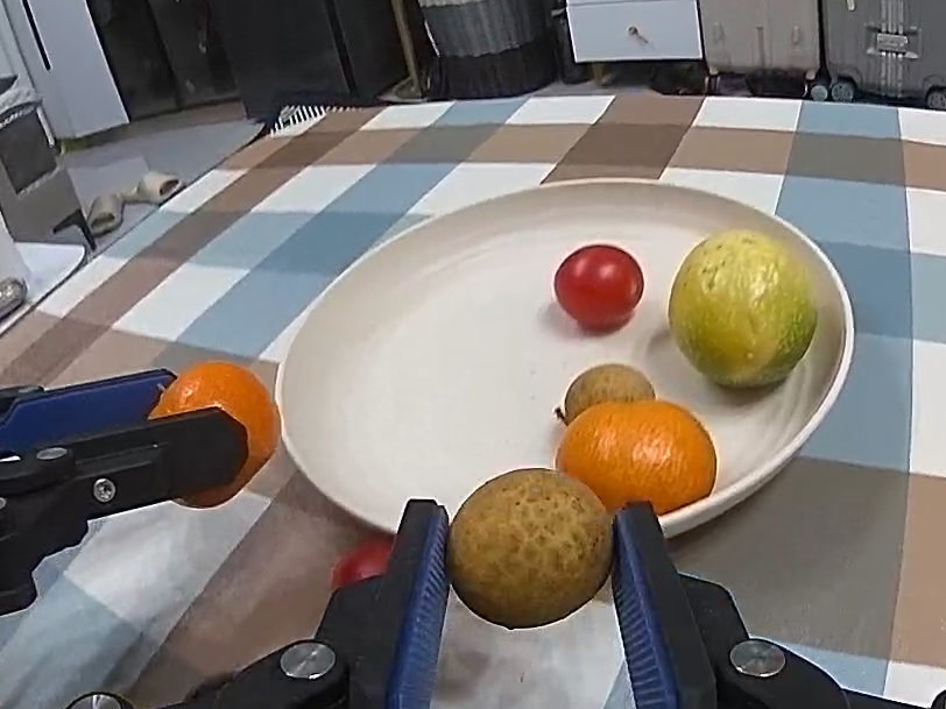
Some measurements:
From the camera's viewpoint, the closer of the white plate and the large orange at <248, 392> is the large orange.
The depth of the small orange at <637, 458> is seven inches.
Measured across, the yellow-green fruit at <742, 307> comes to two inches.
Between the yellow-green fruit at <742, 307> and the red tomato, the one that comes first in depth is the yellow-green fruit.
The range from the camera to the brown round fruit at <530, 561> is four inches.
